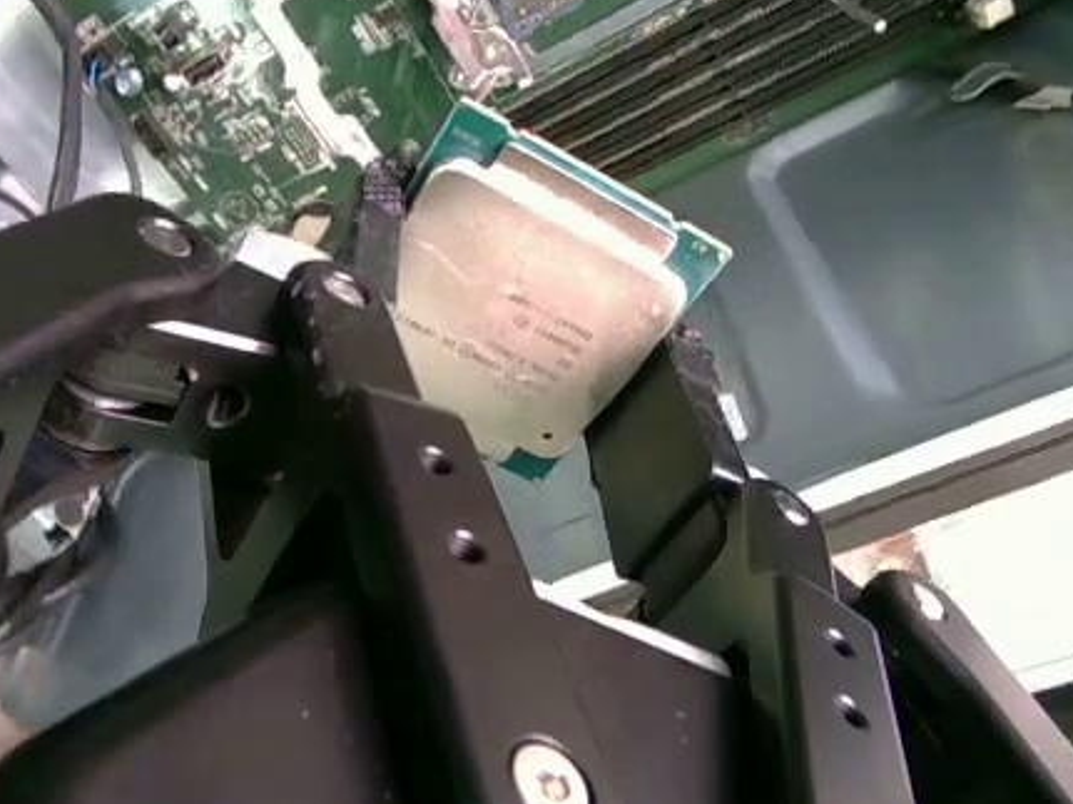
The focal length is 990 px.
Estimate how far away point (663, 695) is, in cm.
8.6
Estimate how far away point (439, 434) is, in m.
0.092
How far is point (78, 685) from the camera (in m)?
0.286
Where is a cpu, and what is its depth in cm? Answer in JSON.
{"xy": [526, 324], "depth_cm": 14.6}
